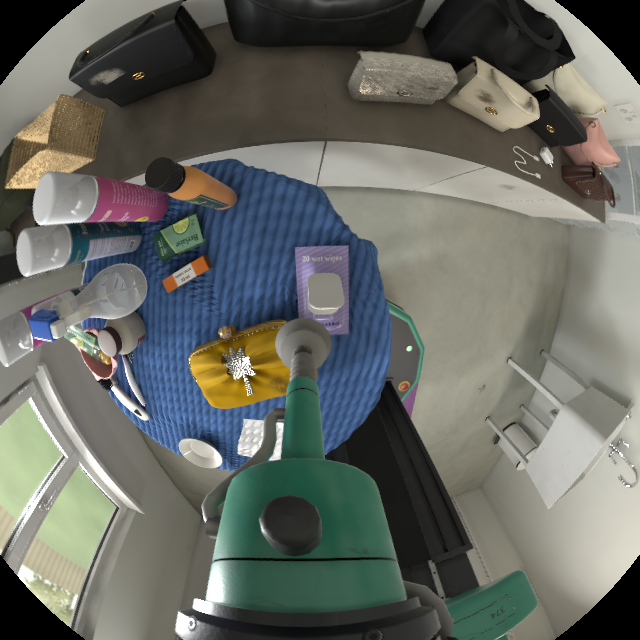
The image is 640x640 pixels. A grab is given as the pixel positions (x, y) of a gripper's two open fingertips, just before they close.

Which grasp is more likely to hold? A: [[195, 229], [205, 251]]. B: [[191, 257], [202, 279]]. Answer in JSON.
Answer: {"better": "B", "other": "misses"}

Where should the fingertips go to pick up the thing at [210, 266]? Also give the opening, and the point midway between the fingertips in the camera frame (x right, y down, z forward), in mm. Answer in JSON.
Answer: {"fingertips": [[182, 260], [194, 286]], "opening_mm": 45, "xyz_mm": [-204, -72, 328]}

